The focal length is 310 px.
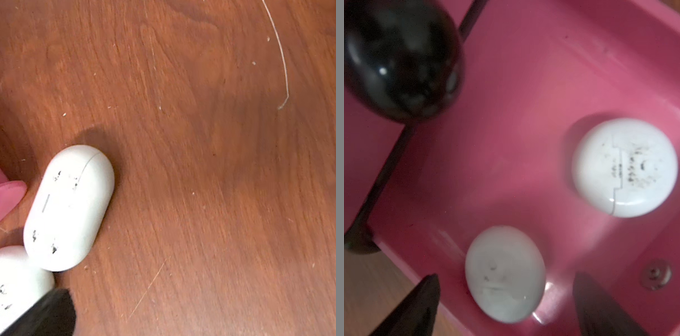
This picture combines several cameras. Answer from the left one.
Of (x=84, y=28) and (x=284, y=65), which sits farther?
(x=84, y=28)

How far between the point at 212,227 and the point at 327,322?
7.8 cm

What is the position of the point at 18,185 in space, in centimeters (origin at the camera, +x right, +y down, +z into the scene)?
(-8.2, 0.7, 20.2)

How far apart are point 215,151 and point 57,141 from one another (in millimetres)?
102

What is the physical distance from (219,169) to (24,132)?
12.9 centimetres

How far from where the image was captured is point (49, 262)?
0.625 ft

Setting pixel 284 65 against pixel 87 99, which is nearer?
pixel 284 65

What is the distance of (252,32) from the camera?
0.589 feet

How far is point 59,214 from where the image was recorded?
187 mm

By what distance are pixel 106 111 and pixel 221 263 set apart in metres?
0.111

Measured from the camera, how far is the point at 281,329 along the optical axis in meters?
0.175

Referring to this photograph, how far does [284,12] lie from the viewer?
0.569 feet

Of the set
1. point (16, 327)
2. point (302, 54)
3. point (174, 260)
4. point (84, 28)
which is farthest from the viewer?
point (84, 28)

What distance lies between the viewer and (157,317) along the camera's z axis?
196 millimetres

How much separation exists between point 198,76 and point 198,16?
0.120 feet

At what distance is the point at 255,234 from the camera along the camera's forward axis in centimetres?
17.9

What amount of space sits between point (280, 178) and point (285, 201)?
0.012 m

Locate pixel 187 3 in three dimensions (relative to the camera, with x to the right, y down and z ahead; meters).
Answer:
(0.013, -0.098, 0.192)

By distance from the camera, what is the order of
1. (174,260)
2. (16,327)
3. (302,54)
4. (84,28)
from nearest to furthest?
1. (16,327)
2. (302,54)
3. (174,260)
4. (84,28)

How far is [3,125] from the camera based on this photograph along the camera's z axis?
0.227 metres

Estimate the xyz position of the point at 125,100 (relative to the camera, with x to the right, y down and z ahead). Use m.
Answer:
(-0.025, -0.041, 0.204)

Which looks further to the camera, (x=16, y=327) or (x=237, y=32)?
(x=237, y=32)

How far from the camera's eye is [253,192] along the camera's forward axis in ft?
0.589
